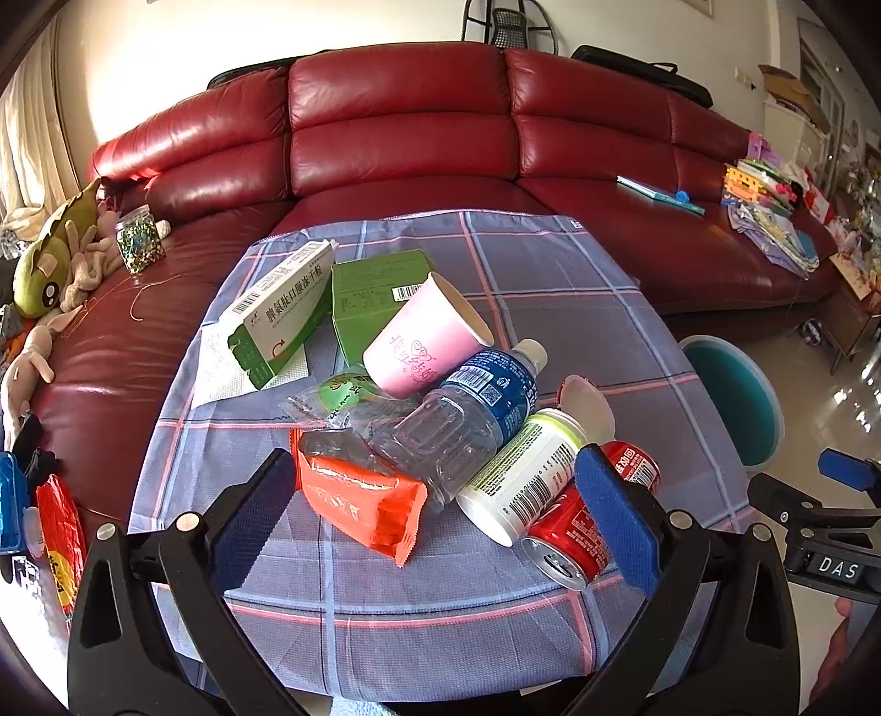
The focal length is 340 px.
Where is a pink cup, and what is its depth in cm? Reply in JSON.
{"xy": [435, 331], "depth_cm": 23.0}
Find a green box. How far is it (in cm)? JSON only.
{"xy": [371, 289], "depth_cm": 29.7}
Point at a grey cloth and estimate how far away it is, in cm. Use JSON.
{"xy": [469, 620], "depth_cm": 16.6}
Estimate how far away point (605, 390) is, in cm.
29.0
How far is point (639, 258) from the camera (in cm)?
60.6
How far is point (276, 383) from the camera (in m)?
0.304
